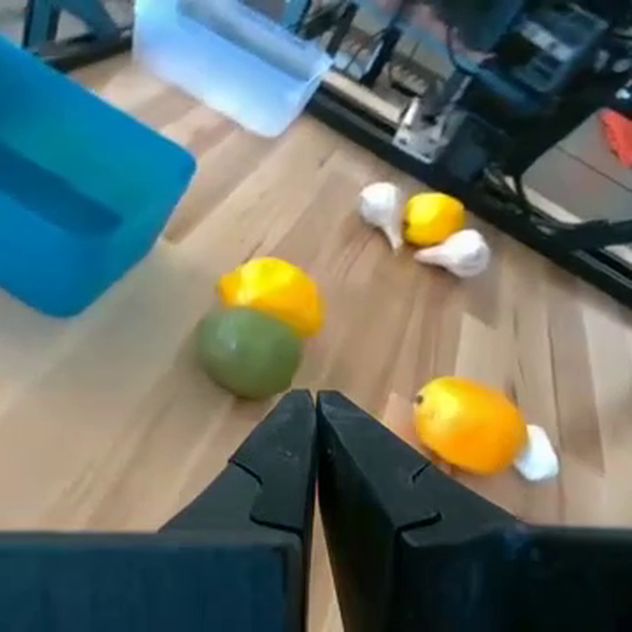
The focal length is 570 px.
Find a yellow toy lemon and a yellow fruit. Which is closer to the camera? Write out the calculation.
Yellow toy lemon: at (269, 287), depth ≈ 34.1 cm
Yellow fruit: at (432, 211), depth ≈ 51.7 cm
Depths: 34.1 < 51.7
Closer to the camera: yellow toy lemon
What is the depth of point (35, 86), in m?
0.371
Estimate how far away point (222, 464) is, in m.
0.296
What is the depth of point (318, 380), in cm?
36.8
